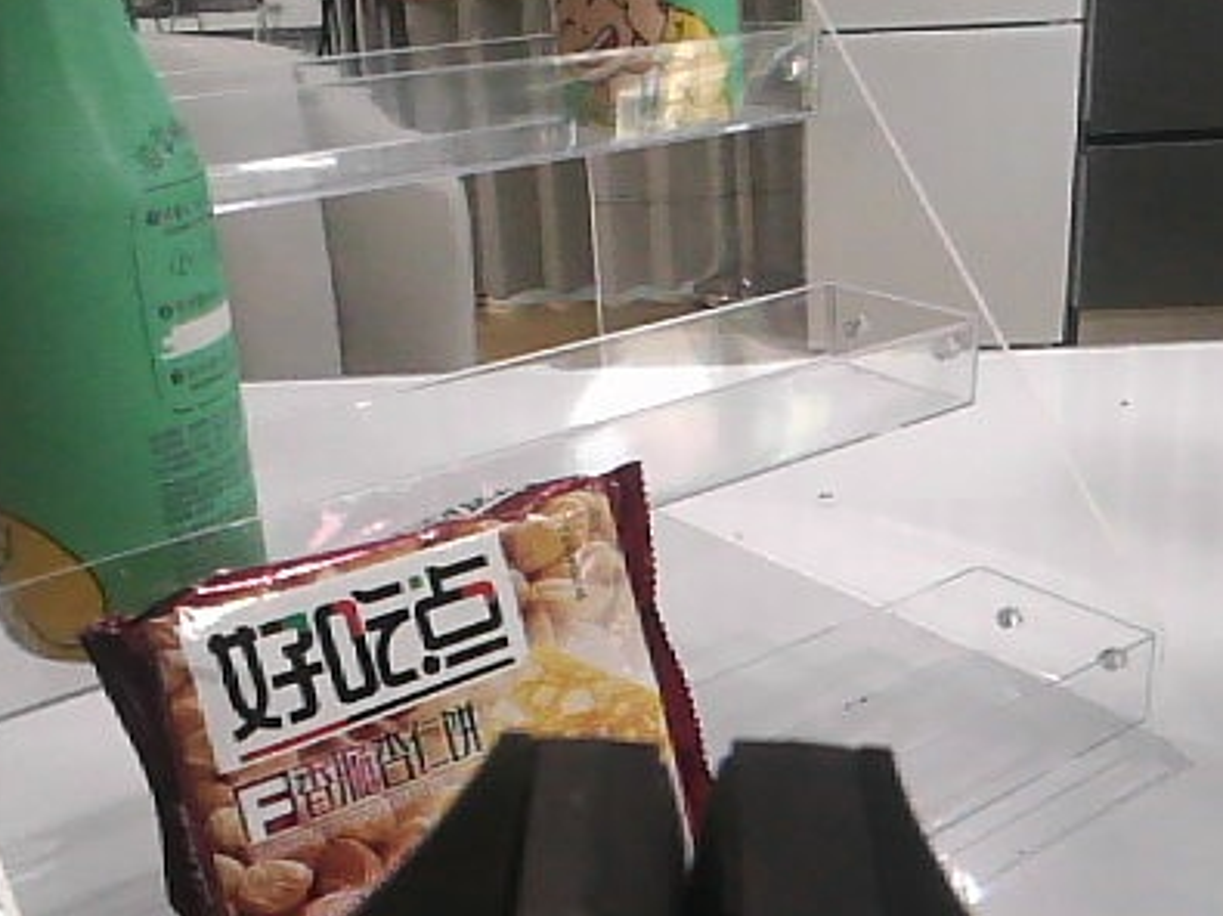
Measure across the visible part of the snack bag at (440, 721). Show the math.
True size ≈ 13.4 cm
Opposite edges: (158, 815), (670, 646)
Size in pixels = sqrt((670 - 158)^2 + (815 - 646)^2) = 539 px
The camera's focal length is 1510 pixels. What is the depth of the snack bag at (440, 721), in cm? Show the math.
Distance from the camera = focal length * true size / size in pixels = 1510 * 13.4 / 539 = 37.5 cm
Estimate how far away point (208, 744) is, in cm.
33.2
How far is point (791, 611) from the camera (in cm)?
60.7
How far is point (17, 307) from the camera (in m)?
0.336
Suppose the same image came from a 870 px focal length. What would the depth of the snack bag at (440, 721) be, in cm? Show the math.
Distance from the camera = focal length * true size / size in pixels = 870 * 13.4 / 539 = 21.6 cm
